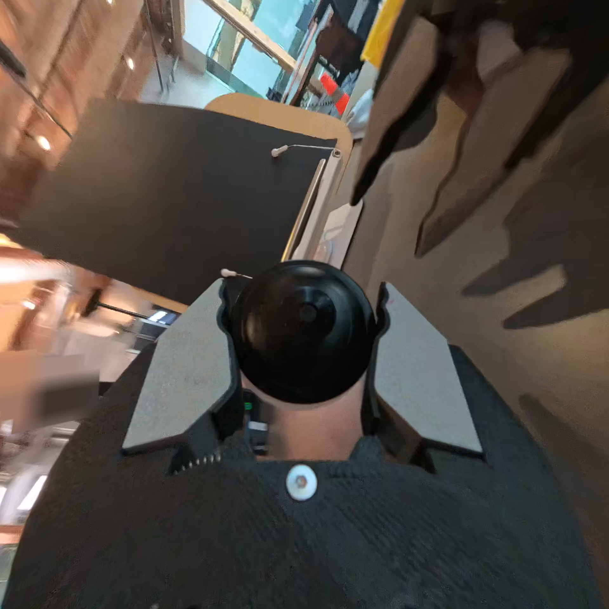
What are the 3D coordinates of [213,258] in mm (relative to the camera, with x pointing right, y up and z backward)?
(-122, 62, -344)

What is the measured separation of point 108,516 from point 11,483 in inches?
298.14

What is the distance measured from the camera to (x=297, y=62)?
3876mm

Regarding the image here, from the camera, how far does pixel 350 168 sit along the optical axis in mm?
531

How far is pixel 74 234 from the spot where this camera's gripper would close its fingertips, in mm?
423

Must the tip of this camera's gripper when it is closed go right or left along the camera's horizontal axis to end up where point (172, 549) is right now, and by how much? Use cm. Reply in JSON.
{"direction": "left", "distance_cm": 2.1}

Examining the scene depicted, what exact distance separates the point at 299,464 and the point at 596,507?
16.2 cm

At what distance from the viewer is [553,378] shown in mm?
146

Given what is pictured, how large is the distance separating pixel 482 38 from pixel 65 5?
505.0 centimetres

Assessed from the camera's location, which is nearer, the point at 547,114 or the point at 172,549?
the point at 172,549

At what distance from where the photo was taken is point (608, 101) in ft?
0.565

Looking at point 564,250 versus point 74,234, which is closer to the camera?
point 564,250

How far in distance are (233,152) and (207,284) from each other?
0.199 meters

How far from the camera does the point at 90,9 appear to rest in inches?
138.96

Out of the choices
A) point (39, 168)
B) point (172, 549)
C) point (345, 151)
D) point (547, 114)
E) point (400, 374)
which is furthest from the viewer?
point (39, 168)

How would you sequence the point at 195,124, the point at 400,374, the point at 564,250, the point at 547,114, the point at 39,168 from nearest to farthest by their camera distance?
1. the point at 400,374
2. the point at 547,114
3. the point at 564,250
4. the point at 195,124
5. the point at 39,168

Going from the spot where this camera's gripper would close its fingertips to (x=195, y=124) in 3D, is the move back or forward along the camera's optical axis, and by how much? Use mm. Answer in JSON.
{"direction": "forward", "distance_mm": 235}

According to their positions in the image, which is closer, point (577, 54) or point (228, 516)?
point (228, 516)

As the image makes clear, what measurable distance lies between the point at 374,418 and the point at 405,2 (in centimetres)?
20.1

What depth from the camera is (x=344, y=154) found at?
36.0 cm

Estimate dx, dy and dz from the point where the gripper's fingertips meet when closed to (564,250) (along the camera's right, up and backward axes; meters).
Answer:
(0.166, 0.020, -0.010)

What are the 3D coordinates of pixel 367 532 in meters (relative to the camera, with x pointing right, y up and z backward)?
(0.011, -0.039, -0.043)

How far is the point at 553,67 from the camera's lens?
10.1 centimetres

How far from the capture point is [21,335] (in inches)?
183.02

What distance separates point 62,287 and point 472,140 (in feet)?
19.161

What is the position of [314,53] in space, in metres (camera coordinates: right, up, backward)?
(0.086, 2.238, -2.274)

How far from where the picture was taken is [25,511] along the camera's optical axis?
482.5cm
